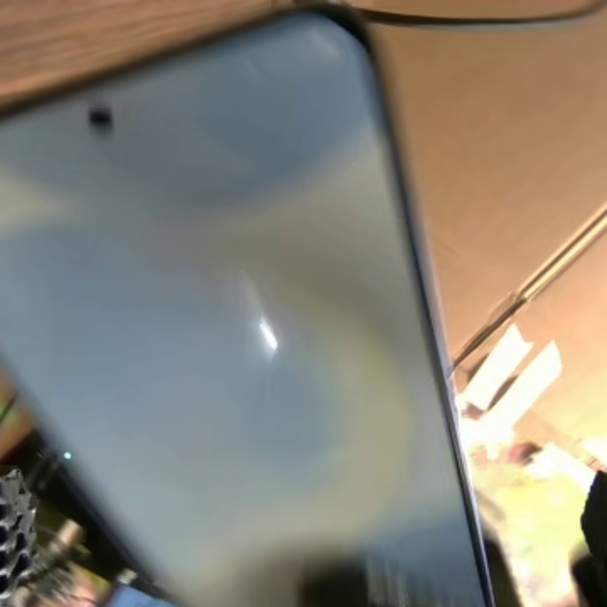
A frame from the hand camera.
Would the tool's pointing direction hit within 3 cm of the phone at (277, 356)?
yes
Range to the phone at (277, 356)?
The depth is 10.4 cm.
